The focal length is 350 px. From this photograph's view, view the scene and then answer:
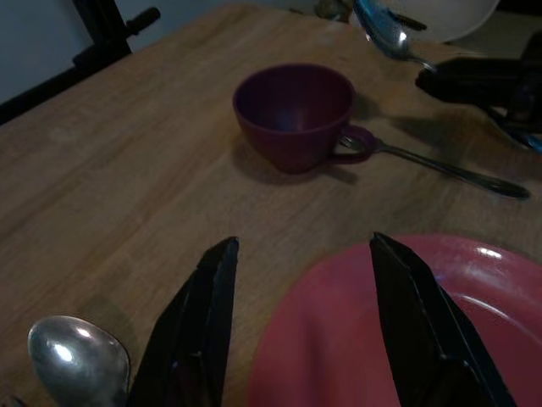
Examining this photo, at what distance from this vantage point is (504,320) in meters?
0.204

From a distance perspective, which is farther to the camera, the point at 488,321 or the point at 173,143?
the point at 173,143

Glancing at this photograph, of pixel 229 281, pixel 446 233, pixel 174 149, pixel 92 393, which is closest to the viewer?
pixel 229 281

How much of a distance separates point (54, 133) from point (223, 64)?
8.45 inches

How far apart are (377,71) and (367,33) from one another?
4.73 inches

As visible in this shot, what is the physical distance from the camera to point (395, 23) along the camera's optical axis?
0.919 ft

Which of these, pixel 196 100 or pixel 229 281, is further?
pixel 196 100

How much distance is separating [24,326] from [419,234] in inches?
11.15

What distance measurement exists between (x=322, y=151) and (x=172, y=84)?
0.246m

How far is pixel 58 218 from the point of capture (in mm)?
295

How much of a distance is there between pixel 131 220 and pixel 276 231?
0.122 m

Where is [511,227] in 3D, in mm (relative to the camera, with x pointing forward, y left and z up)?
(251, -175, -19)

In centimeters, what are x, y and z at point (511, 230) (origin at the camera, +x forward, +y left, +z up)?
(25.0, -17.4, -2.1)

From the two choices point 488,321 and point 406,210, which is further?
point 406,210

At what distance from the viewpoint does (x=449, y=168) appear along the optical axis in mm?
292

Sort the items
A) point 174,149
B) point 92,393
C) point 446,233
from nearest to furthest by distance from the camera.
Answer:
point 92,393 → point 446,233 → point 174,149

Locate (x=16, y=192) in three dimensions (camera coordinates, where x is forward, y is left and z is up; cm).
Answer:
(32.0, 23.8, 0.9)

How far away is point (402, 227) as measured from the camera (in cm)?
26.0

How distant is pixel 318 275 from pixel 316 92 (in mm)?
166

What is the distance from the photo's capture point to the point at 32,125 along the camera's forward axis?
38.8 centimetres

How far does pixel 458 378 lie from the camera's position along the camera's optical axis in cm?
6.3

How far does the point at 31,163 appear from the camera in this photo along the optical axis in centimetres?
34.6

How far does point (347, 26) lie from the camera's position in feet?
1.597
